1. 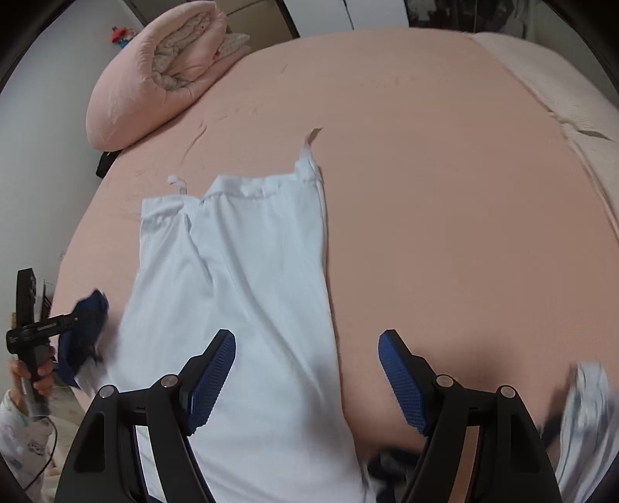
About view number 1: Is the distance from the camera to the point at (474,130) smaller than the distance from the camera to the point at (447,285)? No.
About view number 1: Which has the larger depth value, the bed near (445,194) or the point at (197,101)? The point at (197,101).
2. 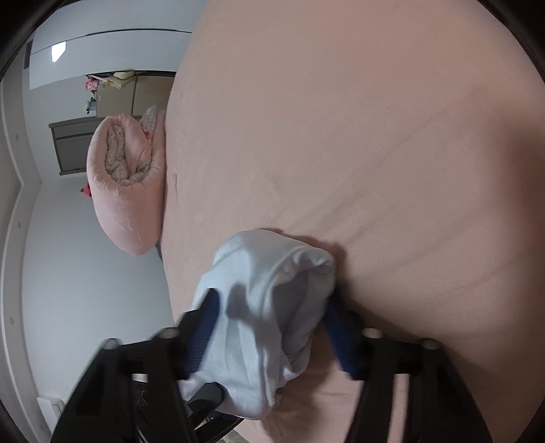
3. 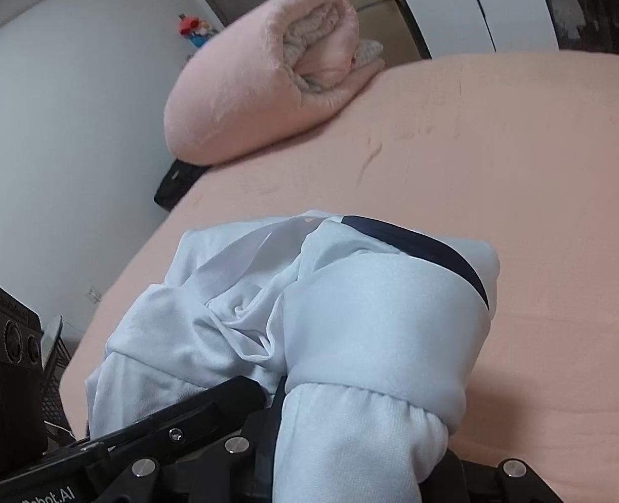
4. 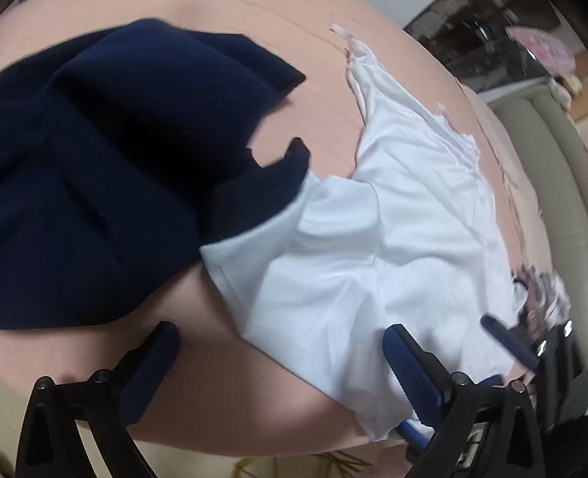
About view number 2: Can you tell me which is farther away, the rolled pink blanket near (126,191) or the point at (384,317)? The rolled pink blanket near (126,191).
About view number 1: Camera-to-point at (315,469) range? 129 mm.
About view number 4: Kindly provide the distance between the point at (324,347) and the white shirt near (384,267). 66 mm.
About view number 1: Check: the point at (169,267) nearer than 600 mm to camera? Yes.
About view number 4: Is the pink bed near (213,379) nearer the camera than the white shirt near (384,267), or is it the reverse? The pink bed.
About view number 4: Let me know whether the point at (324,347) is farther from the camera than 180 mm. No.
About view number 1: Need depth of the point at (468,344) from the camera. 147 mm.
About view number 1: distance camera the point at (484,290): 155 mm.
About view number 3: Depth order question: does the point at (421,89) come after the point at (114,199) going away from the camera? No.
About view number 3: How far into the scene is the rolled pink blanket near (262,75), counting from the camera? 718 mm.
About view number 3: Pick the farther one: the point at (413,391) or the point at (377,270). The point at (377,270).
